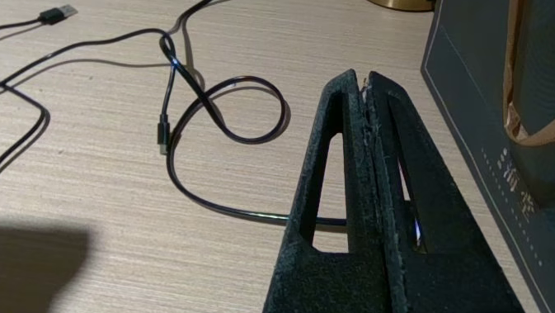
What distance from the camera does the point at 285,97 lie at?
0.437 metres

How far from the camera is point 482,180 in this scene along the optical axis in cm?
35.7

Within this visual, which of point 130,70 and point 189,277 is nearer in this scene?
point 189,277

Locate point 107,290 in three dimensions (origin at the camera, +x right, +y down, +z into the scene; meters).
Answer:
(-0.098, 0.076, 0.324)

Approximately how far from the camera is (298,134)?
408 millimetres

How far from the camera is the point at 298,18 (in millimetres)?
511

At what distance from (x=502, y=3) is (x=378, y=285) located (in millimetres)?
274

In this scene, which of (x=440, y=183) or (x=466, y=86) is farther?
(x=466, y=86)

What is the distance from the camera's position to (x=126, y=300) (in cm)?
32.0

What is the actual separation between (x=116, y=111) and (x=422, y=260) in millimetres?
380

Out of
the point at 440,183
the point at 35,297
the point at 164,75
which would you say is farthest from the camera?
the point at 164,75

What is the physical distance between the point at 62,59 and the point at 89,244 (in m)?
0.199

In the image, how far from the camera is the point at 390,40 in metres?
0.486

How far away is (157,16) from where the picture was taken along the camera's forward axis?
1.691 ft

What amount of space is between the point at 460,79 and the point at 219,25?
24.0cm

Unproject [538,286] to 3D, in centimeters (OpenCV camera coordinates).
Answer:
(15.3, 7.6, 30.8)

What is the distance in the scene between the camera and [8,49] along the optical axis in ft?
1.583

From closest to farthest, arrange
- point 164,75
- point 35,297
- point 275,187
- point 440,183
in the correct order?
1. point 440,183
2. point 35,297
3. point 275,187
4. point 164,75

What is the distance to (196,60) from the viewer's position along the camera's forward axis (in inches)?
18.40

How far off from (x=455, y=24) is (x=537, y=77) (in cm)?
10.8

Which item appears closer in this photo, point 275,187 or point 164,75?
point 275,187

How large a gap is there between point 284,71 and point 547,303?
0.267 m

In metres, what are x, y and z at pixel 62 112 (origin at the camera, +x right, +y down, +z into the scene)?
(-0.167, -0.035, 0.426)
